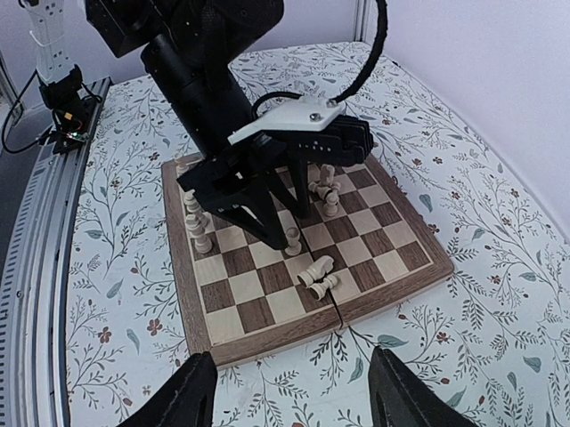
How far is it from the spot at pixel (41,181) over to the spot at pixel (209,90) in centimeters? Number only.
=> 44.8
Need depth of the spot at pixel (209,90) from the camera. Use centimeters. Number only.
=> 20.5
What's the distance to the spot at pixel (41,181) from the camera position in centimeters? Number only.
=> 42.6
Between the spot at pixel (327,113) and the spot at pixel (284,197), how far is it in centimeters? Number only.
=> 11.9
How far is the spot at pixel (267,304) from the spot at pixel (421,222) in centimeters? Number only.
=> 20.1
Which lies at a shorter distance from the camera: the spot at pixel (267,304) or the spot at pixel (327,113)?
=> spot at pixel (327,113)
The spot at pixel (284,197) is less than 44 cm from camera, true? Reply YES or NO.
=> YES
